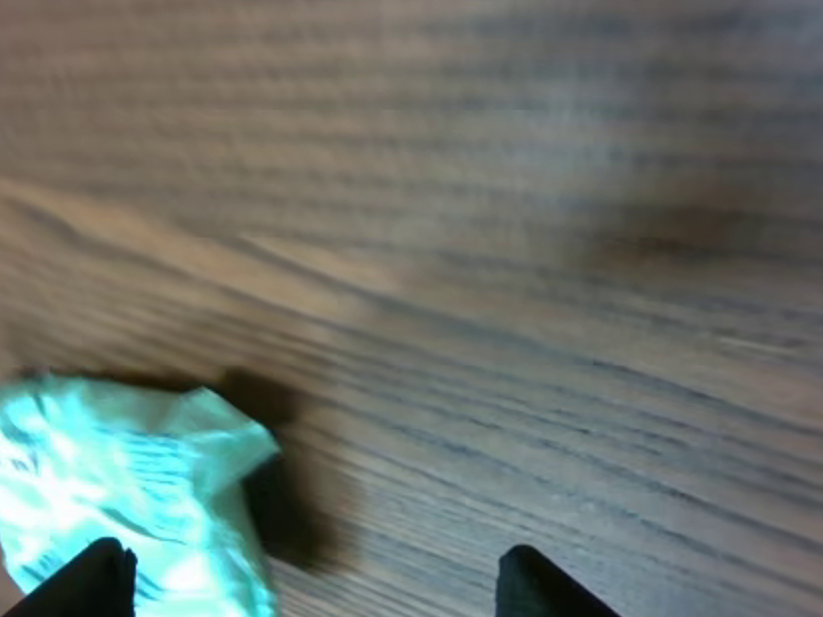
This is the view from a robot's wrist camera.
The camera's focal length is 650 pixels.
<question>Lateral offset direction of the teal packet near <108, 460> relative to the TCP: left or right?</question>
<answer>Looks like left.</answer>
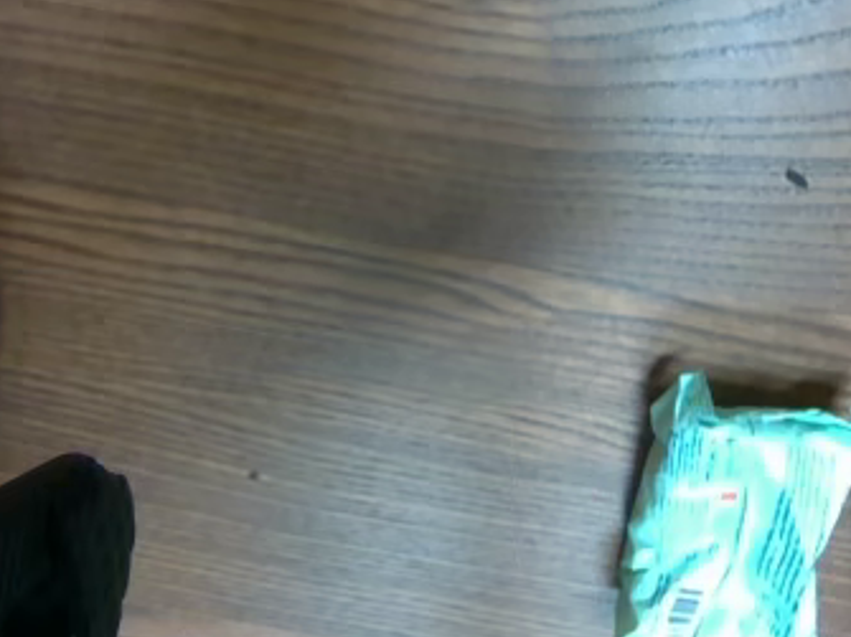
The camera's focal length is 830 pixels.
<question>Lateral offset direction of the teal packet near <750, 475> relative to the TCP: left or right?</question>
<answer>Looks like right.</answer>
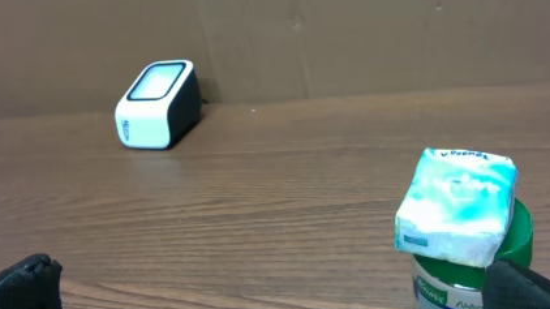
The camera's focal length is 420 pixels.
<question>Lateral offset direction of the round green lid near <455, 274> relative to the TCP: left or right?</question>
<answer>Looks like right.</answer>
